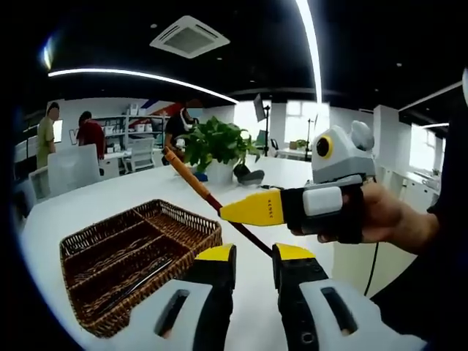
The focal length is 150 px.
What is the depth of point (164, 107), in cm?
386.5
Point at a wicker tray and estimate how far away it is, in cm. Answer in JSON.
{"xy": [126, 257], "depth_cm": 17.6}
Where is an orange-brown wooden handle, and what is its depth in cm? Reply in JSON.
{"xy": [183, 170], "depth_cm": 12.5}
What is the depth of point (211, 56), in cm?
216.0
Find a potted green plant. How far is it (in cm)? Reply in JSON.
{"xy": [216, 145], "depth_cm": 63.5}
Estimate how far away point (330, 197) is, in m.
0.105
